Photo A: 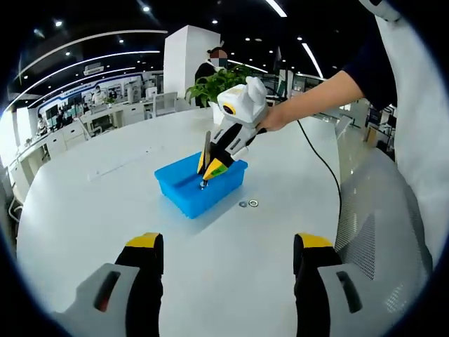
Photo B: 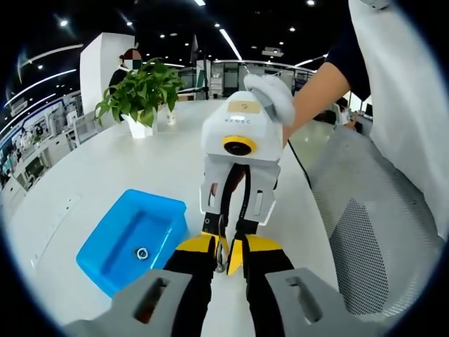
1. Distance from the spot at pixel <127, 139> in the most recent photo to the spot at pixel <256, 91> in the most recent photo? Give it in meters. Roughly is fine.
Measured in 3D, the distance from the spot at pixel <256, 91> in the most recent photo to the spot at pixel <127, 139> in the most recent photo is 0.69 m.
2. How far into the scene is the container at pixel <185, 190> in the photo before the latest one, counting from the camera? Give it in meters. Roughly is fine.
The image puts the container at pixel <185, 190> in the photo before the latest one at a depth of 0.31 m.
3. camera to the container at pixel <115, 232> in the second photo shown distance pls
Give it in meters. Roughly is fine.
The container at pixel <115, 232> in the second photo shown lies at roughly 0.18 m from the camera.
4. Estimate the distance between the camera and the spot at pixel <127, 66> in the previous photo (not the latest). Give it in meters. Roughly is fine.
The spot at pixel <127, 66> in the previous photo (not the latest) sits 3.59 m from the camera.
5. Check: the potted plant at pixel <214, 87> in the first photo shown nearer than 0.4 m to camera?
No.
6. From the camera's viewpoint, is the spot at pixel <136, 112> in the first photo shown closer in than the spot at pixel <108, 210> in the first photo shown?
No.
